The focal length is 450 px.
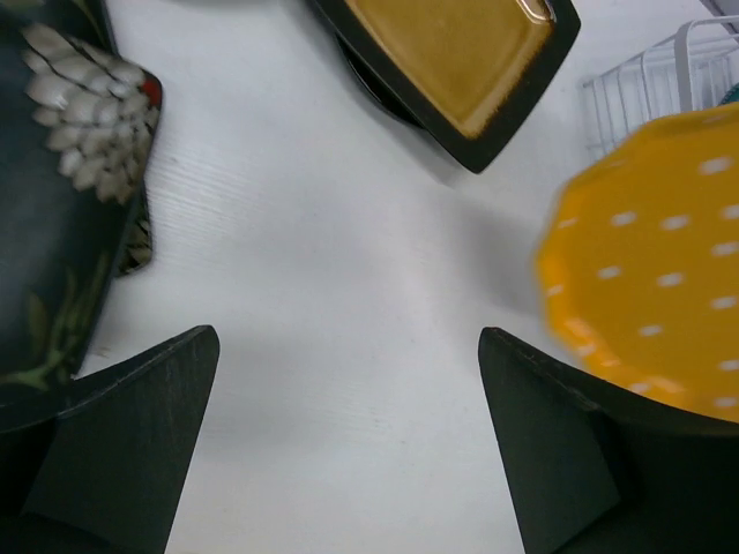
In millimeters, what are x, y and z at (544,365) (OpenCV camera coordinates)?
(42, 19, 105)

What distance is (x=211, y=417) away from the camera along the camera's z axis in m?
0.31

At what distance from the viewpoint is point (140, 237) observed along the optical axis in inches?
10.33

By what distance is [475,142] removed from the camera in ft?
1.17

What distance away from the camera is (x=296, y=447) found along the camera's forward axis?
1.123 feet

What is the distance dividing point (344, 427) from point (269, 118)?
0.794 feet

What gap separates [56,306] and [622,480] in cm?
25.7

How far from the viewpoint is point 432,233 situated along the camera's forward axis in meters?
0.39

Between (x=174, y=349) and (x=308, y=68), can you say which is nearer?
(x=174, y=349)

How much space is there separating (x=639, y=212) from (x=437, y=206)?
17.1 cm

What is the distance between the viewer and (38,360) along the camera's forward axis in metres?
0.22

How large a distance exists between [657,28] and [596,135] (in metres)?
0.17

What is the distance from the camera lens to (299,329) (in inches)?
13.33

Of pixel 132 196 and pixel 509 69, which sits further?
pixel 509 69

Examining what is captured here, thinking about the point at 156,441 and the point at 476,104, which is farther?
the point at 476,104

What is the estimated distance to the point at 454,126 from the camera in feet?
1.17

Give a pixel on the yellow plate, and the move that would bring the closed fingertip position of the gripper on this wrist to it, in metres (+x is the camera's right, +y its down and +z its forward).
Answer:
(658, 266), offset (0.175, -0.027, 0.107)

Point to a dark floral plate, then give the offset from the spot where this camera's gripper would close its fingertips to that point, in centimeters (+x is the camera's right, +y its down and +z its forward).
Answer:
(58, 196), offset (-15.8, -6.4, 8.8)

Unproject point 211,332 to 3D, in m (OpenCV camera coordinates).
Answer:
(-0.050, 0.016, 0.149)
